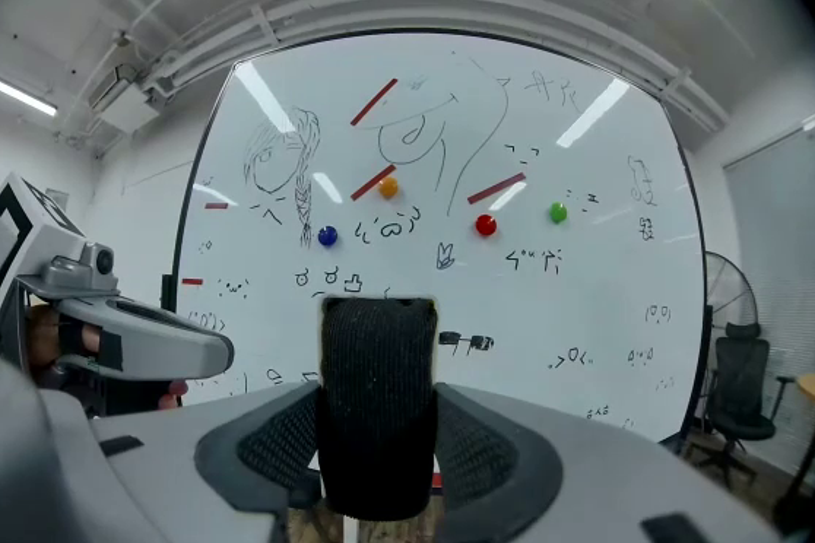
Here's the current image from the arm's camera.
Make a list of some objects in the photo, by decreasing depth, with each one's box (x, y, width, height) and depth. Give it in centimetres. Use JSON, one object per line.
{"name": "ceiling light", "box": [235, 61, 60, 73], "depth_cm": 36.4}
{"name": "blue ball", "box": [318, 226, 19, 21], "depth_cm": 30.7}
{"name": "red ball", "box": [475, 215, 22, 21], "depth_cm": 28.2}

